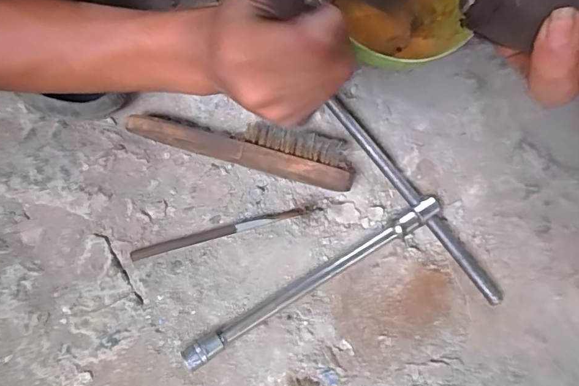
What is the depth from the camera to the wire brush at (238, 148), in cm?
47.3
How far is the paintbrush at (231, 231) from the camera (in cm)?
45.7
